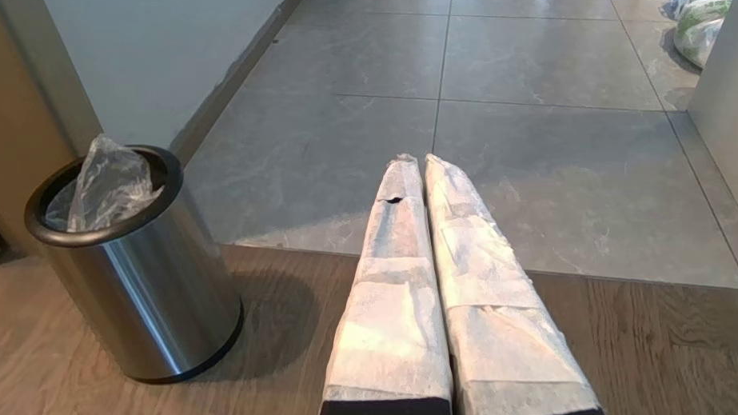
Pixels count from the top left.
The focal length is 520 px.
farther from viewpoint point (53, 108) vs point (622, 202): point (622, 202)
measured depth of point (559, 73): 156.9 cm
lens-to-point (22, 111) distance: 79.5 cm
